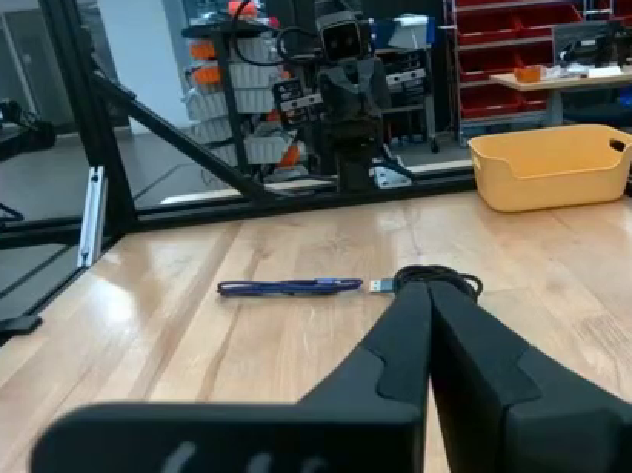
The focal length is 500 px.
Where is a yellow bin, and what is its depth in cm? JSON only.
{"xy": [574, 154], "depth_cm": 72.3}
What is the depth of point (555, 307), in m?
0.426
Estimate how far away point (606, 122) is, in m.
3.124
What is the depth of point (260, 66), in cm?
259.4
